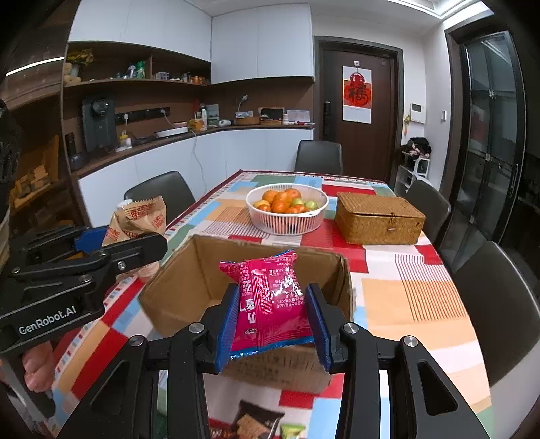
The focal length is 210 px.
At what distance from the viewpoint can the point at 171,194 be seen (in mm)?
909

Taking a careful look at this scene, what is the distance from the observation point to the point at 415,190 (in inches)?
30.47

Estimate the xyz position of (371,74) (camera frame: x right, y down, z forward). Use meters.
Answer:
(1.083, -1.753, 1.617)

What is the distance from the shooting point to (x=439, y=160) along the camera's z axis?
4.563 ft

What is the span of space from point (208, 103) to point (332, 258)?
8.072 ft

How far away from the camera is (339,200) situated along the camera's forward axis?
0.60m

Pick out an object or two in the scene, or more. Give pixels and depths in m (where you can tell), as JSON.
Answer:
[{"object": "gold bag", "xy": [138, 220]}, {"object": "pink snack packet", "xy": [270, 297], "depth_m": 0.104}, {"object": "desk", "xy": [405, 297], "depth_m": 0.363}]

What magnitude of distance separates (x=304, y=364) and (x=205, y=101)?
2.60 m

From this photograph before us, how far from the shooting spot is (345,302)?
8.39 inches

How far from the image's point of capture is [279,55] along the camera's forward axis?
1.38m

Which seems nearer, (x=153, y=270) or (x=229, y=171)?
(x=153, y=270)

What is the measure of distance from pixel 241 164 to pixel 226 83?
901 millimetres

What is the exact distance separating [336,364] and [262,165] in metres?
2.08

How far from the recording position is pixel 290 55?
1368mm

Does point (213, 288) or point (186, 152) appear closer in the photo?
point (213, 288)

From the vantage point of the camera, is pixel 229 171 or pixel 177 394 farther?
pixel 229 171

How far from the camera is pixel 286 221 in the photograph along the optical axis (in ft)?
1.79

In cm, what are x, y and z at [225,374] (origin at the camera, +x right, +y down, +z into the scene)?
(-6.9, 20.4, 24.4)
